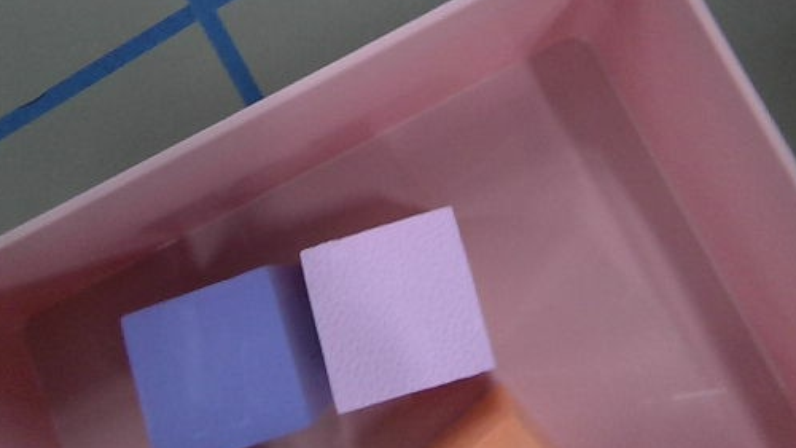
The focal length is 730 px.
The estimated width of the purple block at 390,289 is 6.0 cm.
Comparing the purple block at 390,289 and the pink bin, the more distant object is the pink bin.
